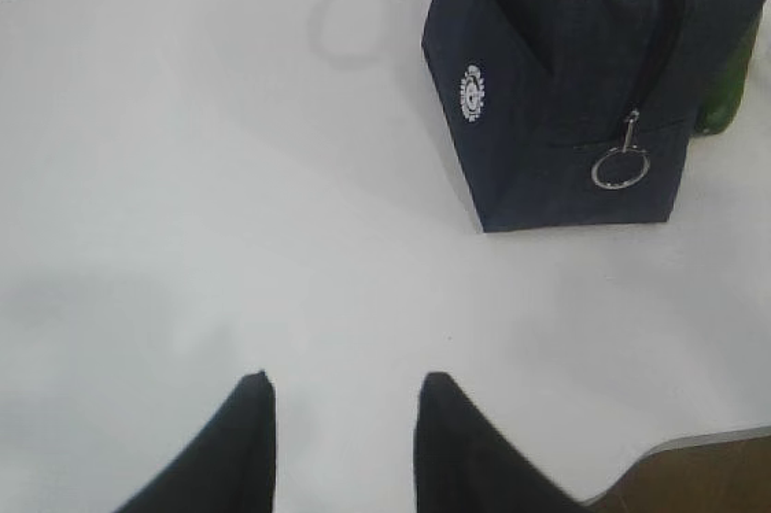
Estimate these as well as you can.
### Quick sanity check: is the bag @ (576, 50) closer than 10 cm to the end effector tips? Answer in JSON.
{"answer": false}

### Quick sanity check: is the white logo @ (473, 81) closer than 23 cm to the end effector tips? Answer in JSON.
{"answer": false}

